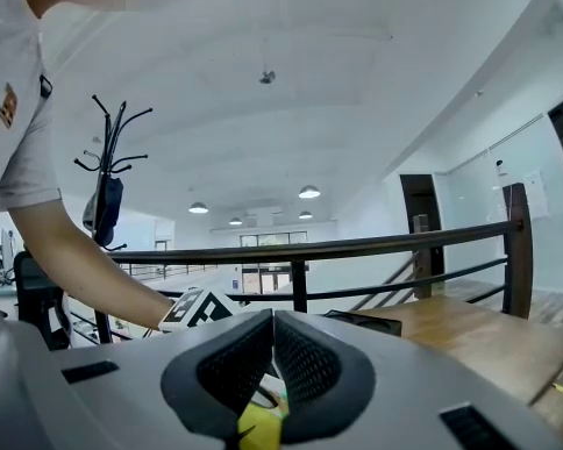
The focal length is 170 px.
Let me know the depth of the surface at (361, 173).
The surface at (361, 173) sits about 4.03 meters away.
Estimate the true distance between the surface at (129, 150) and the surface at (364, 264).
approx 5.69 meters
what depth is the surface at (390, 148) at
The depth is 2.64 meters.
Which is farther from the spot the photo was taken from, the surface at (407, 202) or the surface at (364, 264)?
the surface at (407, 202)
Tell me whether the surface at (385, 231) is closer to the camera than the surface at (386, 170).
No.
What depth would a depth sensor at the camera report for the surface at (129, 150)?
Depth: 3.37 meters.
